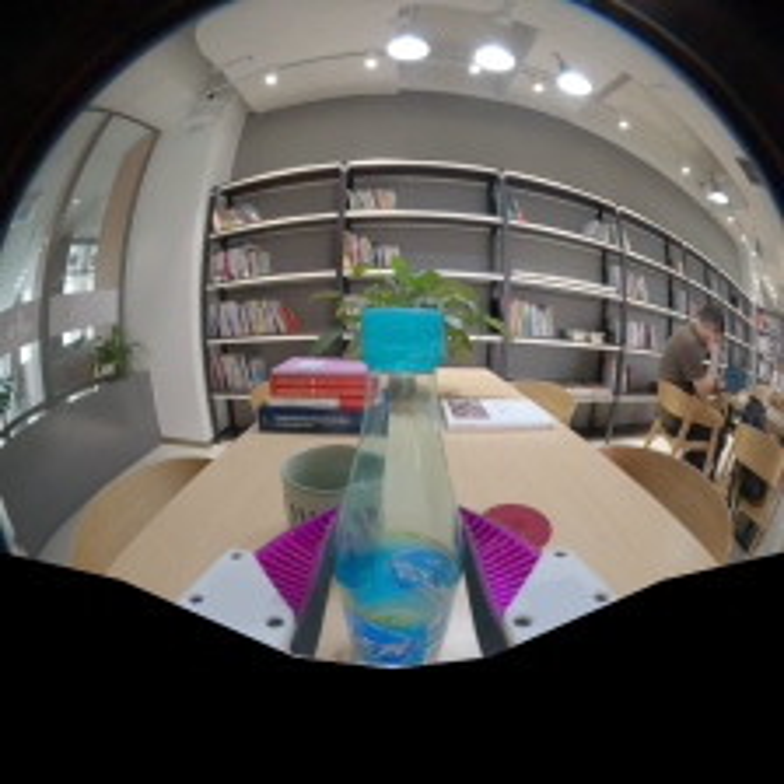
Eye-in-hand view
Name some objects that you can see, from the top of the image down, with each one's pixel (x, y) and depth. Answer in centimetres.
1. stacked book: [243, 215], 182.1 cm
2. stacked book: [232, 264], 190.8 cm
3. stacked book: [229, 320], 203.8 cm
4. stacked book: [232, 372], 214.5 cm
5. stacked book: [306, 393], 57.5 cm
6. wooden chair: [558, 400], 97.6 cm
7. white book: [460, 414], 63.8 cm
8. green ceramic mug: [316, 477], 31.2 cm
9. red round coaster: [530, 523], 30.5 cm

